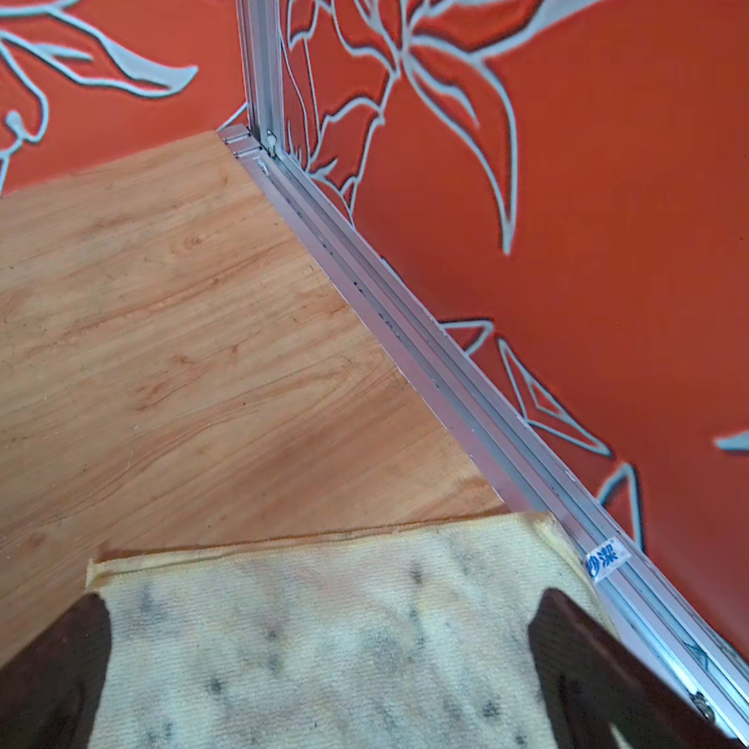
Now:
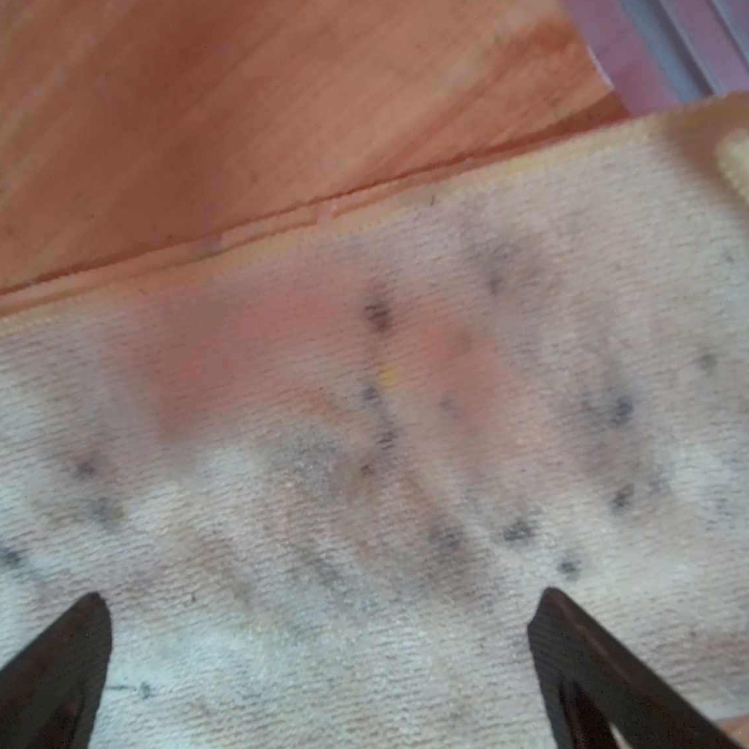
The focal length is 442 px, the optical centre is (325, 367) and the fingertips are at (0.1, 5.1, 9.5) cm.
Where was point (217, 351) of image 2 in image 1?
[345, 581]
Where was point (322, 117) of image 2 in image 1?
[393, 495]
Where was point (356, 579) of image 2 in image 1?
[404, 729]
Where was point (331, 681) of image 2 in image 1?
out of view
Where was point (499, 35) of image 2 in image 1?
[459, 477]
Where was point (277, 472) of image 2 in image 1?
[365, 653]
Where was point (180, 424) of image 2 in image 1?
[325, 614]
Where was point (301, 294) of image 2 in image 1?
[384, 562]
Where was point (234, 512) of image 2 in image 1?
[342, 674]
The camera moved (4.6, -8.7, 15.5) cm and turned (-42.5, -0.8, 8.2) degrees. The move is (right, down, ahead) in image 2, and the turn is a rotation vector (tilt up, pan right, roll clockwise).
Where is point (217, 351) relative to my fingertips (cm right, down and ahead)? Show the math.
Same point in image 1: (345, 581)
Lens distortion: small
Without the rotation = (345, 581) rotated by (42.5, 0.8, -8.2) degrees = (355, 231)
Shift in x = 355 - 217 = 138 px
Pixels from centre = 355 - 325 = 30 px
Depth = (focal length · move right - pixels from centre · move ahead) / shift = (442 · 4.6 - 30 · 15.5) / 138 = (2033.2 - 465) / 138 = 1568.2 / 138 = 11.4 cm
Right of the camera = (x - centre x) · depth / focal length = (217 - 325) · 11.4 / 442 = -2.8 cm
Down from the camera = (y - centre y) · depth / focal length = (351 - 367) · 11.4 / 442 = -0.4 cm
Offset = (right, down, depth) - fingertips = (-2.8, -0.4, 11.4) - (0.1, 5.1, 9.5) = (-2.9, -5.5, 1.9) cm
Between the fingers? no
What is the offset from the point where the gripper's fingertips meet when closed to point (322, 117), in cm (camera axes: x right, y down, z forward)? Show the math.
Same point in image 1: (393, 495)
Lens distortion: small
Without the rotation = (393, 495) rotated by (42.5, 0.8, -8.2) degrees = (399, 136)
Shift in x = 399 - 322 = 77 px
Pixels from centre = 399 - 325 = 74 px
Depth = (focal length · move right - pixels from centre · move ahead) / shift = (442 · 4.6 - 74 · 15.5) / 77 = (2033.2 - 1147) / 77 = 886.2 / 77 = 11.5 cm
Right of the camera ≈ -0.1 cm
Down from the camera ≈ -6.1 cm
Offset = (right, down, depth) - fingertips = (-0.1, -6.1, 11.5) - (0.1, 5.1, 9.5) = (-0.2, -11.2, 2.0) cm
Between the fingers? no
